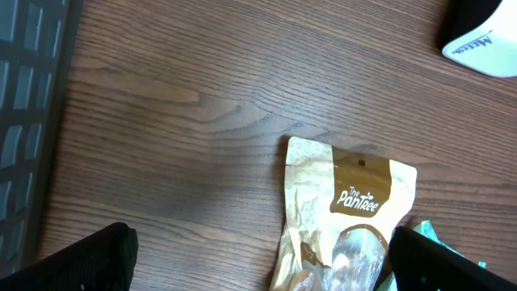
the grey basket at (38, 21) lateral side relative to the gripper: Left
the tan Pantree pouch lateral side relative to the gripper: Right
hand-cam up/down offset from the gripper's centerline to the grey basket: Up by 7.1 cm
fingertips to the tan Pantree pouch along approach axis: 12.3 cm
